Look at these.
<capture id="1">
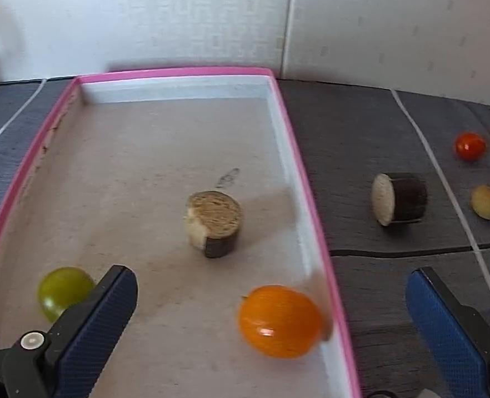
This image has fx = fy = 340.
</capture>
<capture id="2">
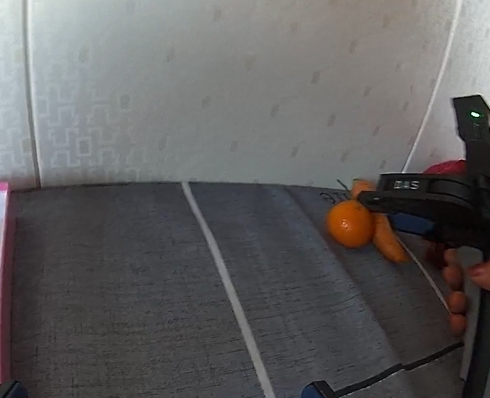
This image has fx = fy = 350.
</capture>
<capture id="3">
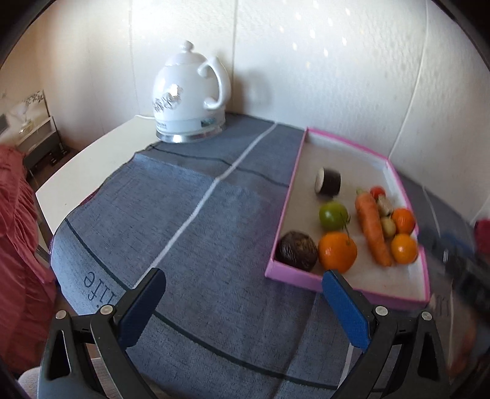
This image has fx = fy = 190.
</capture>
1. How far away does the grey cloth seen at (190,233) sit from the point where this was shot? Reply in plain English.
Looks like 0.190 m.
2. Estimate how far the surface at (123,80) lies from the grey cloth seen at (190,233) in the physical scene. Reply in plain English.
Close to 0.697 m.
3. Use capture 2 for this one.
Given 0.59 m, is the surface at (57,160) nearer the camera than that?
yes
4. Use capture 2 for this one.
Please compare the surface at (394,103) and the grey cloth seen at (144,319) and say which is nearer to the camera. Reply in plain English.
The grey cloth seen at (144,319) is nearer the lens.
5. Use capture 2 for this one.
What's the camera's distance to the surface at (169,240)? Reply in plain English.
Looks like 0.232 m.
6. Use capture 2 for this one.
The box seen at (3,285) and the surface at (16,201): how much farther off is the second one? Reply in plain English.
That's about 0.089 m.
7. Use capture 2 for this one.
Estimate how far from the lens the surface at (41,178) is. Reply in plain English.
Looks like 0.251 m.
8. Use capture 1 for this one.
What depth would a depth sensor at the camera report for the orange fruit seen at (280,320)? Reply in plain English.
The depth is 0.142 m.
